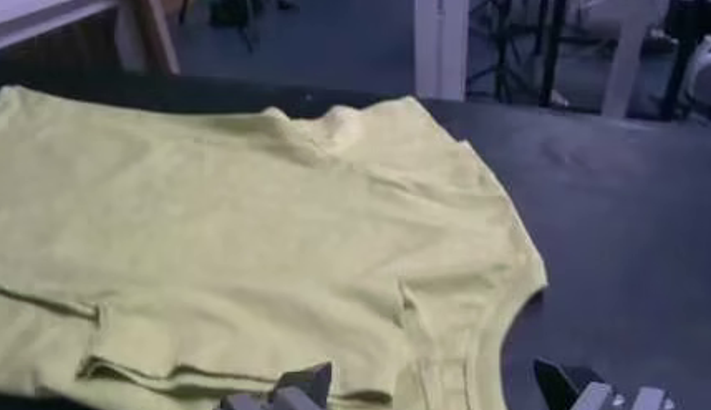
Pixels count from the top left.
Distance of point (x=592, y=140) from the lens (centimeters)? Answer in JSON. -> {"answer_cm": 51.0}
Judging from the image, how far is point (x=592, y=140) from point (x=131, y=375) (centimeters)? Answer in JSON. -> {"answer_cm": 43.5}
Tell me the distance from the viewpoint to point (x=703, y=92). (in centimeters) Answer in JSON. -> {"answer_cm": 237.6}
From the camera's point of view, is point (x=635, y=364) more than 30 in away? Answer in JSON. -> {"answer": false}
